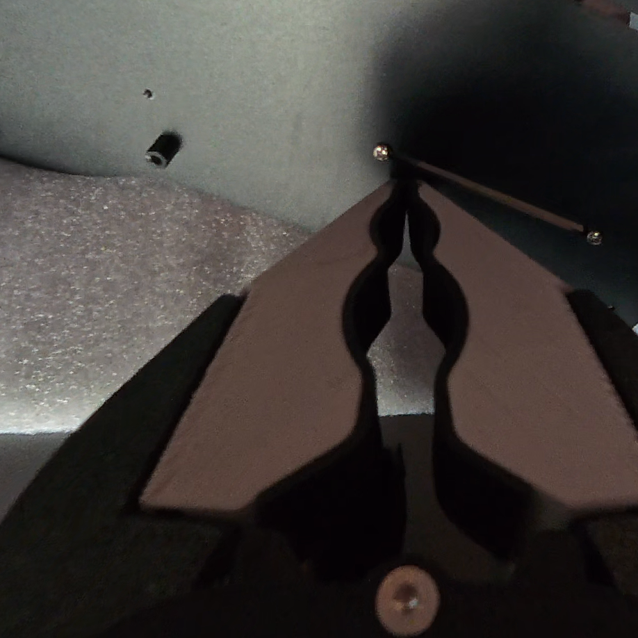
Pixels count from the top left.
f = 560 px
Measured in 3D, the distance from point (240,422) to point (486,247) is 0.05 meters.
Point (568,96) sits 0.11 meters from the camera.
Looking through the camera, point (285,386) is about 0.08 meters away.
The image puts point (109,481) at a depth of 0.07 meters.
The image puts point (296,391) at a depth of 0.08 meters.
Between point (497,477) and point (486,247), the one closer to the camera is point (497,477).
